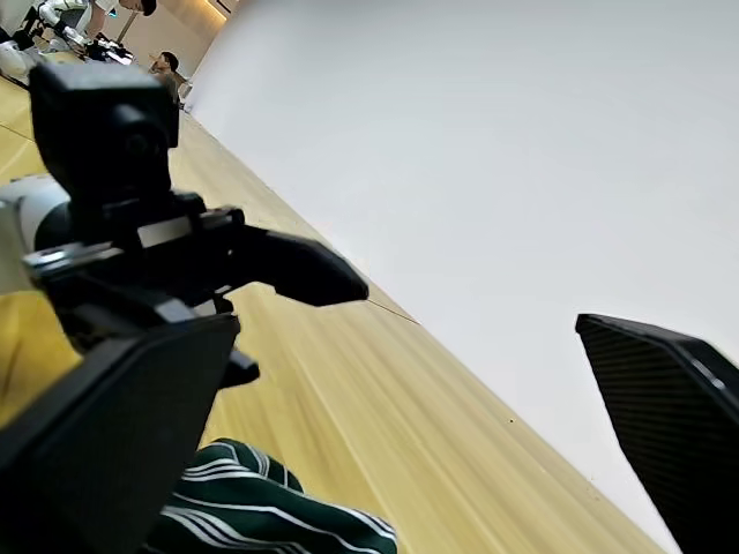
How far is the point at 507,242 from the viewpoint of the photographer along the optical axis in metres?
0.824

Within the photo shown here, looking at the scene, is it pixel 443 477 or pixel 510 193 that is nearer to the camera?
pixel 443 477

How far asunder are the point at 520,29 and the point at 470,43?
138 millimetres

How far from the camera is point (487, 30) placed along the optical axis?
3.202 feet

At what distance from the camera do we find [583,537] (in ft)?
1.470

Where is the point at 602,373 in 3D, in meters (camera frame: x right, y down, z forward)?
(0.055, 0.019, 0.086)

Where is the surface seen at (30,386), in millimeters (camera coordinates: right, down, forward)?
(-213, 55, 212)

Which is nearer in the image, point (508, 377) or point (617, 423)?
point (617, 423)

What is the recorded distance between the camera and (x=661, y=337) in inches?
2.67

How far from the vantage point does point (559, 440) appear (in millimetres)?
669

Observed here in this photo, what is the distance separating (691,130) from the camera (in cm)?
65.8

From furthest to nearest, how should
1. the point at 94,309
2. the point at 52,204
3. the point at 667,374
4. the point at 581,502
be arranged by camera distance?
1. the point at 581,502
2. the point at 52,204
3. the point at 94,309
4. the point at 667,374

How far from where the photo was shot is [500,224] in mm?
841

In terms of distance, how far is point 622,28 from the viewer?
0.769 m

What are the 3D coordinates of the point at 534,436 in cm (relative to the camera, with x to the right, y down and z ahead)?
(30.6, 27.7, 69.0)

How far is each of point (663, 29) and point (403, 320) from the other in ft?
2.778

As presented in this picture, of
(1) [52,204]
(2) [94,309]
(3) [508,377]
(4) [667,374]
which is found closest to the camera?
(4) [667,374]

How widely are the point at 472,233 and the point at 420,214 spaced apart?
0.169m

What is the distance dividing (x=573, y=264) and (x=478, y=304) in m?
0.213

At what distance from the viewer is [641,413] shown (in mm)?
74

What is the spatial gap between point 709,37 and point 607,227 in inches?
16.77

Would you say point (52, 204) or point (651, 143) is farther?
point (651, 143)

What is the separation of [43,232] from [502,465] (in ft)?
1.797
